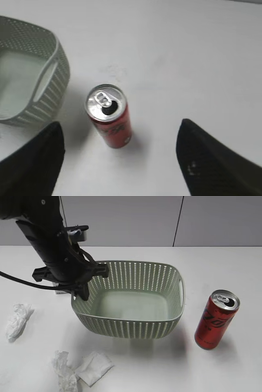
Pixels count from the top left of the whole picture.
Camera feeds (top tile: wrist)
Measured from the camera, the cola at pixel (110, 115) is 26.4 centimeters away.
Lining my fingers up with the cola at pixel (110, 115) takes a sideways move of 1.1 centimeters left.
